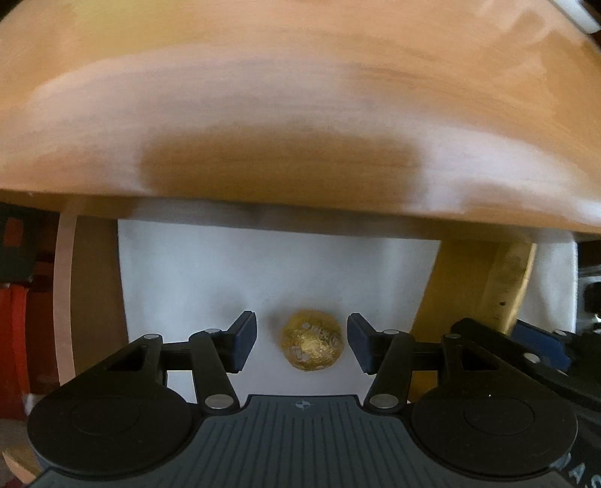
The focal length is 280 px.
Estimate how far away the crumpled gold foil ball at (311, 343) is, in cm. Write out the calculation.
Actual size: about 3.7 cm
Endpoints: (311, 309), (311, 371)
Apparent size = 371 - 309 = 62 px
Depth = focal length * actual size / apparent size = 280 * 3.7 / 62 = 16.7 cm
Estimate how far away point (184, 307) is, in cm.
16.1
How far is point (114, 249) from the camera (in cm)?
14.2
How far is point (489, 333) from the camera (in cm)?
9.9
